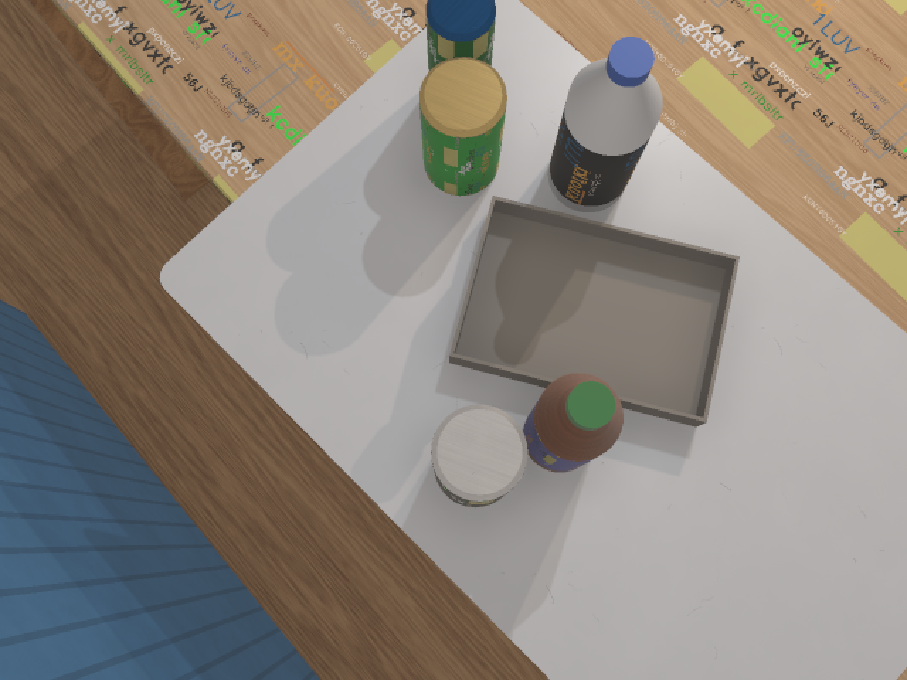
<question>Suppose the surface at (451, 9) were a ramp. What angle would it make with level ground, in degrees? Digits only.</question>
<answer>0</answer>
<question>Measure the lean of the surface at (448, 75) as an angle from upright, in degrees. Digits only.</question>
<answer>90</answer>
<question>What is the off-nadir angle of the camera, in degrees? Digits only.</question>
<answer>13</answer>
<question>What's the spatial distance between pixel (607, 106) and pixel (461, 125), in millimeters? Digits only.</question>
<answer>108</answer>
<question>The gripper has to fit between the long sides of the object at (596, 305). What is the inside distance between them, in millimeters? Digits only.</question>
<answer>135</answer>
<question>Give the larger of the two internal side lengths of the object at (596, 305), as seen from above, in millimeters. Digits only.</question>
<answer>204</answer>
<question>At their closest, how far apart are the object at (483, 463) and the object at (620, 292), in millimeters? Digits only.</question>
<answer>44</answer>
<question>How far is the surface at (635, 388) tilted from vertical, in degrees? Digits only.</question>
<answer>90</answer>
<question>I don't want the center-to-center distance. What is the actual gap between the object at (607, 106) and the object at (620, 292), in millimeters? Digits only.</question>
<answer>17</answer>
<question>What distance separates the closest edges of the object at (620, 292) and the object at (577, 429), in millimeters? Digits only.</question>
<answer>6</answer>
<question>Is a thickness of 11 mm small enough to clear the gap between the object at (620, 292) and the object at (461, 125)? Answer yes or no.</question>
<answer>Yes.</answer>
